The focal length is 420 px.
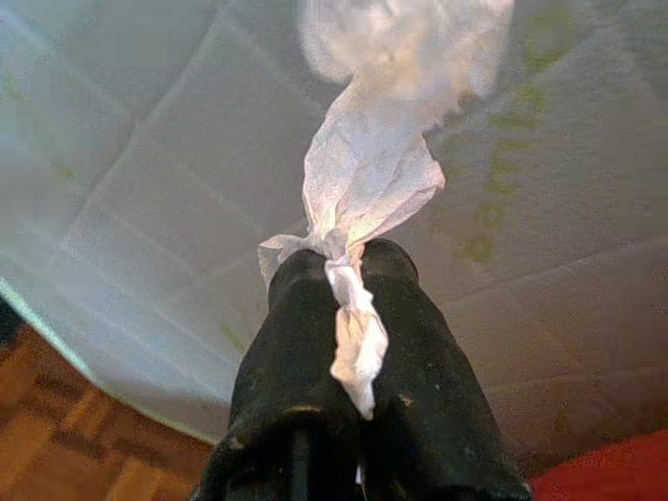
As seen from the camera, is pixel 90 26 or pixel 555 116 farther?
pixel 90 26

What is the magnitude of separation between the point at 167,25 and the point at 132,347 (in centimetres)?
46.2

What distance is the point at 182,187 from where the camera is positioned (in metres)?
0.278

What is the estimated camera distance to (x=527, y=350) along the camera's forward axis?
10.97 inches

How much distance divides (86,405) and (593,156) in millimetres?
1015

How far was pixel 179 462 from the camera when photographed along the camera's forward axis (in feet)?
2.649

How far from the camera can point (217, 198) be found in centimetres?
27.4

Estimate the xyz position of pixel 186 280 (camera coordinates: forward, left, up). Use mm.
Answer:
(366, 126, -30)

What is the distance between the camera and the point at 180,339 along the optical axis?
467 mm

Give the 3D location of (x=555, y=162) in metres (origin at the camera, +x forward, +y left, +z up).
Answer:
(0.184, -0.100, 0.037)

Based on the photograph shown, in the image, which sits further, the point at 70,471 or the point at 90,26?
the point at 70,471

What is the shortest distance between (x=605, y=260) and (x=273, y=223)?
189mm

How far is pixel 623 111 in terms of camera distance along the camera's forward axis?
6.34 inches

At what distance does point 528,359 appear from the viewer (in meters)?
0.286

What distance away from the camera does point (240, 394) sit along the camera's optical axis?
0.062 metres

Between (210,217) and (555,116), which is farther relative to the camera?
(210,217)

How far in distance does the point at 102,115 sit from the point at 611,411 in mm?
396

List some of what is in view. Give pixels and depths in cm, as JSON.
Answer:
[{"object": "crumpled white tissue", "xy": [359, 198], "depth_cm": 8.8}]
